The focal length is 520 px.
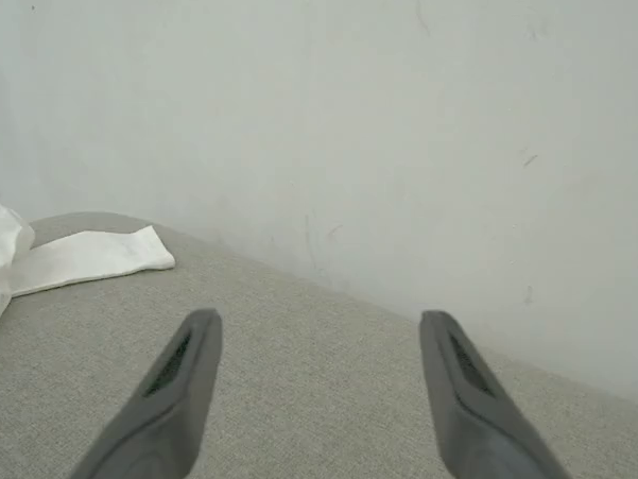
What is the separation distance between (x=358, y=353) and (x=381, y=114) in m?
0.25

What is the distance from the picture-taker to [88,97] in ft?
2.66

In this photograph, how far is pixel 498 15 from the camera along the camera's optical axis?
43.1 cm

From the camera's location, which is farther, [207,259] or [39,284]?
[207,259]

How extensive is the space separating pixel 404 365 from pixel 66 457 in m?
0.22

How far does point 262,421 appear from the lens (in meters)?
0.30

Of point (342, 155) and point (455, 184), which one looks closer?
point (455, 184)

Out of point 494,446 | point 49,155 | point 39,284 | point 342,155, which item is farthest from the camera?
point 49,155

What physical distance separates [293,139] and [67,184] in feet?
1.77

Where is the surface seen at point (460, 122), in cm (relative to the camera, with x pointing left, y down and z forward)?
(-12.8, -10.6, 48.2)

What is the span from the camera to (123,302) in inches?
16.68

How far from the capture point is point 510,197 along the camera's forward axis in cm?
47.9

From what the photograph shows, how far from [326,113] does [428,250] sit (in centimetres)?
18.2

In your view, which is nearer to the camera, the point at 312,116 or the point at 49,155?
the point at 312,116

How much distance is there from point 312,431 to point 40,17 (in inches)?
31.47

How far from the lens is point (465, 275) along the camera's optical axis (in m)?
0.54

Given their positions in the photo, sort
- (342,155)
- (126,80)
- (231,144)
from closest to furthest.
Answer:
(342,155) < (231,144) < (126,80)

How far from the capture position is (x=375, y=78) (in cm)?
51.8

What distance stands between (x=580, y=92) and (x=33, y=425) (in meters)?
0.45

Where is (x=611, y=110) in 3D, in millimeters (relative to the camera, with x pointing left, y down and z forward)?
(-228, -100, 407)

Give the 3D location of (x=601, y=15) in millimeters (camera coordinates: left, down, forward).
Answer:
(-209, -166, 388)

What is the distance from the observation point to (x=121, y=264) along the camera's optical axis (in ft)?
1.59

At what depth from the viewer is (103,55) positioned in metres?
0.75
